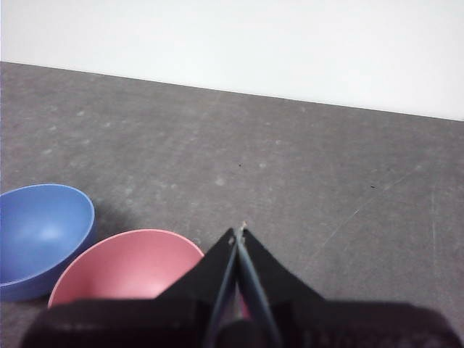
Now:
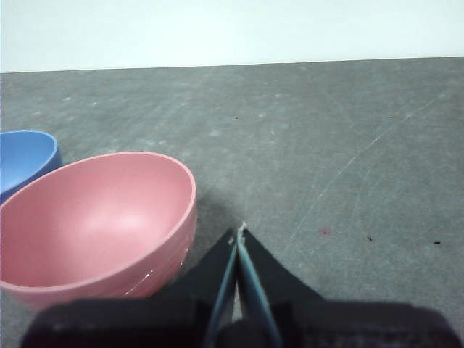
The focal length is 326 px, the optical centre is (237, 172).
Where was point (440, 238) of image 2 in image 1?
hidden
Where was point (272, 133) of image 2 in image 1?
[270, 189]
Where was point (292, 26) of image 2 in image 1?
[298, 68]
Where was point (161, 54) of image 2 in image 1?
[171, 71]
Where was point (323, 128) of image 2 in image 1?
[314, 191]
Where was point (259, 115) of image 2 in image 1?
[260, 165]
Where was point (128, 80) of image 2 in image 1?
[139, 97]
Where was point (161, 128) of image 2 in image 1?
[172, 168]
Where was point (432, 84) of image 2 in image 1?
[412, 151]
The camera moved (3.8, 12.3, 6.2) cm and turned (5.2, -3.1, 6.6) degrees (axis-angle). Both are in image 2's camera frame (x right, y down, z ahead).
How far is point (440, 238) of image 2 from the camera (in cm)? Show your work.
Same point in image 1: hidden, so can't triangulate
Estimated depth ≈ 27.4 cm
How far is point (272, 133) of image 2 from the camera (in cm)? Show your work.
Same point in image 1: (270, 189)
Lens distortion: small
Corrected for the turn = (270, 189) rotated by (-5.2, 3.1, -6.6) degrees = (292, 214)
Parallax in y = 214 - 133 = 81 px
Pixels from centre = 214 - 172 = 42 px
Depth = (focal length × move down - pixels from centre × move ahead) / parallax = (326 × 12.3 - 42 × 6.2) / 81 = (4009.8 - 260.4) / 81 = 3749.4 / 81 = 46.3 cm
